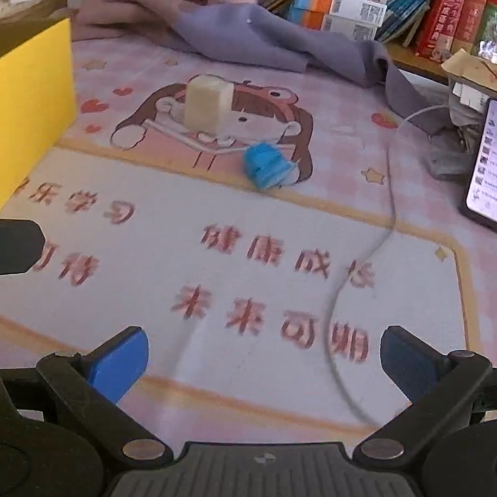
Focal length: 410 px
- estimated width of the cream block seen at column 207, row 101: 47 millimetres
- depth at the cream block seen at column 207, row 101: 380 millimetres
